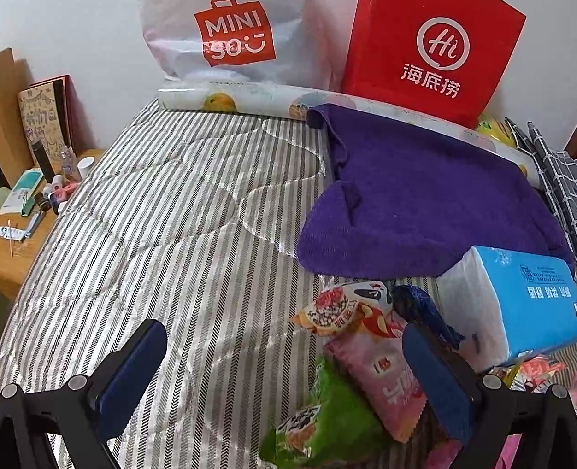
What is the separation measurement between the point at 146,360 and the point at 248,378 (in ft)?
0.273

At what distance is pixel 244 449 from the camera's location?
122mm

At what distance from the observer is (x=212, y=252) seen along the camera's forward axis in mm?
206

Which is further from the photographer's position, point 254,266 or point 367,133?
point 367,133

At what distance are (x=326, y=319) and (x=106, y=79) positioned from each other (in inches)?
24.22

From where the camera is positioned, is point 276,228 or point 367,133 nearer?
point 276,228

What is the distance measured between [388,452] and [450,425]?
0.100m

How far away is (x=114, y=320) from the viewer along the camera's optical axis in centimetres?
15.9

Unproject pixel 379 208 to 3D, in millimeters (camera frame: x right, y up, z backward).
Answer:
(85, 25, -255)

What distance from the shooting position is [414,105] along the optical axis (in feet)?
1.206

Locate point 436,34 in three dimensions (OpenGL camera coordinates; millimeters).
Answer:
(203, 275, -276)

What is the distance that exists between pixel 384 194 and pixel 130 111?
21.10 inches

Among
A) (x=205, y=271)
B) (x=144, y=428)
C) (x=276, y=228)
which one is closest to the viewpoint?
(x=144, y=428)

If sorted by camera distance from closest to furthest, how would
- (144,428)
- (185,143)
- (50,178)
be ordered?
(144,428) → (185,143) → (50,178)

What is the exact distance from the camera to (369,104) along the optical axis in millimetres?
325

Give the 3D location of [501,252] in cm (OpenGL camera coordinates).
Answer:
(15.8, -1.2, -16.7)

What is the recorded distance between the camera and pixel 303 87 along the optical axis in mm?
342

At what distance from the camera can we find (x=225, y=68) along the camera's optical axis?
31.1cm

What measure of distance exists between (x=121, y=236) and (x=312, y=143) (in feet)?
0.749

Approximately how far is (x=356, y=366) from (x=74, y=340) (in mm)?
179

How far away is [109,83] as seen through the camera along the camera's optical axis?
17.39 inches

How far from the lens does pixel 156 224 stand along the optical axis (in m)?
0.215

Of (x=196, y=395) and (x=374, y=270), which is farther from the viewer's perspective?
(x=374, y=270)
